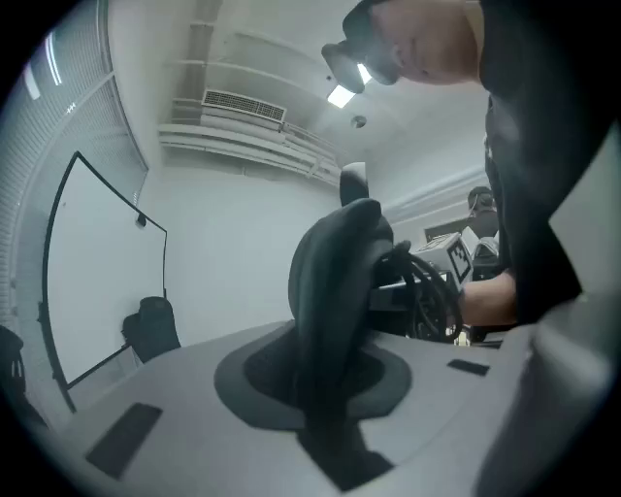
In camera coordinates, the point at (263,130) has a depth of 139 centimetres.
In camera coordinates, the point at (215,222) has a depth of 158 centimetres.
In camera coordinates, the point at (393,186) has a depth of 203 centimetres.
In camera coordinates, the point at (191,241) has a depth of 141 centimetres.
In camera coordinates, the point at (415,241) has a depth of 198 centimetres.
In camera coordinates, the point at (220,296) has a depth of 147 centimetres.
